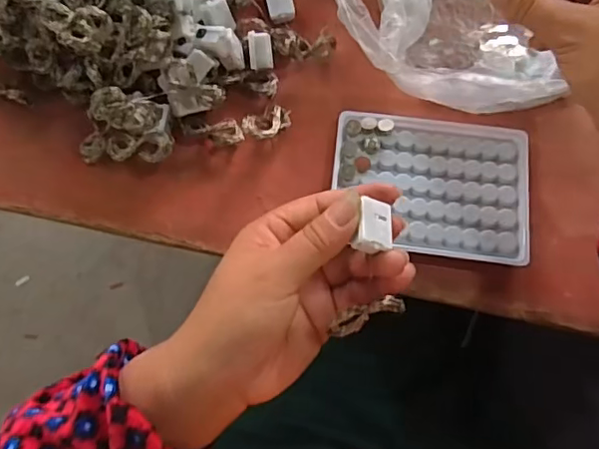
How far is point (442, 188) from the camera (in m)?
0.371
